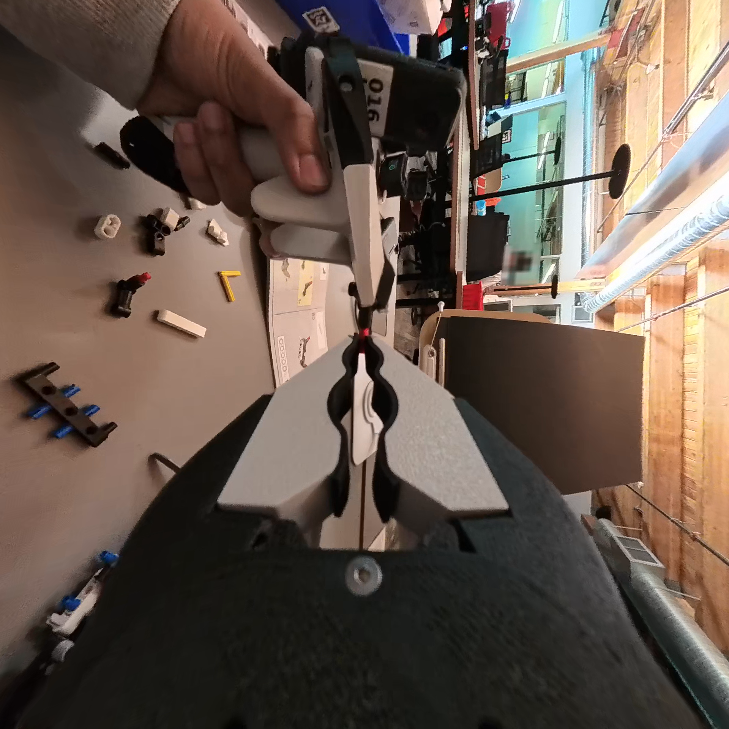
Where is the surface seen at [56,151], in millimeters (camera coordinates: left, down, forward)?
(171, -118, 170)

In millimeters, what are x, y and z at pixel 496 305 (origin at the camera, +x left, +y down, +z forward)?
(-1531, -683, 3539)

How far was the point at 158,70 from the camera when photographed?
15.2 centimetres

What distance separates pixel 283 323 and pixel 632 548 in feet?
18.709

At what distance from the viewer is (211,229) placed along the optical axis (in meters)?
0.258

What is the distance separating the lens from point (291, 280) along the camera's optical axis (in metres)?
0.352

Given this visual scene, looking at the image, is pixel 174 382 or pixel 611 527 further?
pixel 611 527

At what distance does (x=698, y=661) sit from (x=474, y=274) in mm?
3822

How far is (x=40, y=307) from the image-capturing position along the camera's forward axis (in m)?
0.166

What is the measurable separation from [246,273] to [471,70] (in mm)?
2343

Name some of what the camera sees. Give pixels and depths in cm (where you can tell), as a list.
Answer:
- small red pin (364, 333)
- white beam (181, 323): 23.4 cm
- instruction booklet (300, 315): 38.5 cm

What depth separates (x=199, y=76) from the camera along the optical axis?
5.87 inches

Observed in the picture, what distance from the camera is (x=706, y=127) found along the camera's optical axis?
2.494m

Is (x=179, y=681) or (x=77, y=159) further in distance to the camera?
(x=77, y=159)

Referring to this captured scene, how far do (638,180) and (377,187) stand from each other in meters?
6.404

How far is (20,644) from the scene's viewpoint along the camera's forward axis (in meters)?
0.162

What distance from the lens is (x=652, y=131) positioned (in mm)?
4560

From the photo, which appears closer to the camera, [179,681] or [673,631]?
[179,681]
